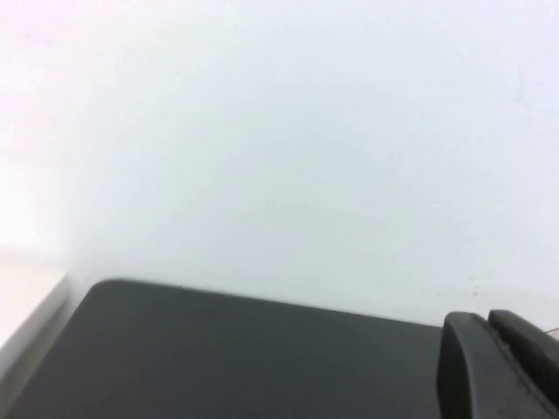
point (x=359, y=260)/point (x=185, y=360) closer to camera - Point (x=185, y=360)
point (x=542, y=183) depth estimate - 48.6cm
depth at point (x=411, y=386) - 47.8cm
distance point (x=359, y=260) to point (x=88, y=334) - 26.2cm
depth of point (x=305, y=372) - 47.0cm
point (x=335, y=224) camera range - 50.6cm
